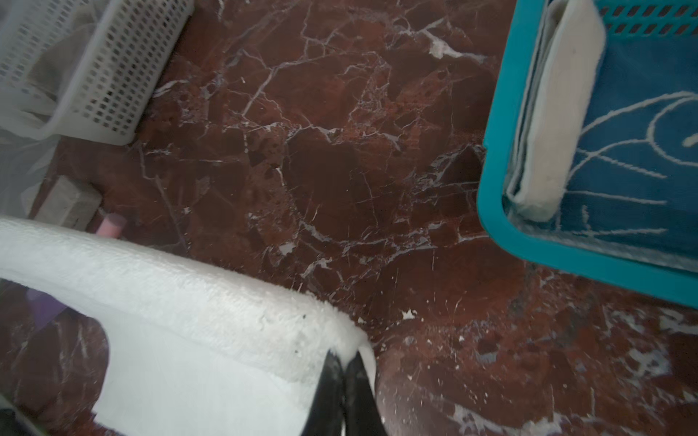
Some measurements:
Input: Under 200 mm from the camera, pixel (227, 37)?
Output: no
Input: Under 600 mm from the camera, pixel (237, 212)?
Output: yes
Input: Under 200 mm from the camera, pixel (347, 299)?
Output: no
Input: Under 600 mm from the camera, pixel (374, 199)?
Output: yes
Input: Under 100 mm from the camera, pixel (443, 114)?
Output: no
